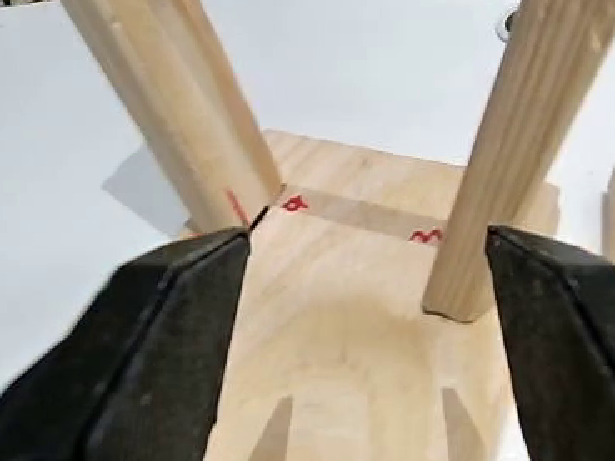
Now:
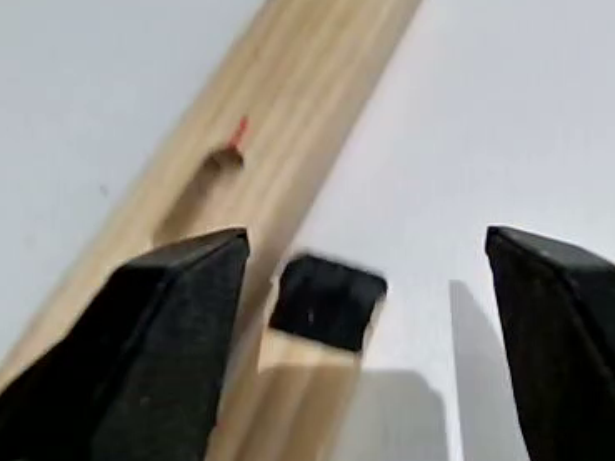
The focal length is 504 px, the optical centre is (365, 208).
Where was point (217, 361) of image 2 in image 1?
on the gripper
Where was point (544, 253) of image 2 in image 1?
on the gripper
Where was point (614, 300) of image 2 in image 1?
on the gripper
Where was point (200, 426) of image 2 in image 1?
on the gripper
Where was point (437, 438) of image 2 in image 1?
out of view
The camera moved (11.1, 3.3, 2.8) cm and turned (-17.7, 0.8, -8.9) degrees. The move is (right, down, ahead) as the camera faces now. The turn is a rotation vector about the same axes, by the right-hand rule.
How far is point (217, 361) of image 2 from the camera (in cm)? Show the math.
In image 1: it moves with the camera, so can't triangulate
Depth by eye ~ 8.8 cm
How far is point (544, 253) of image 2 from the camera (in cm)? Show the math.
In image 1: it moves with the camera, so can't triangulate
Depth by eye ~ 8.0 cm
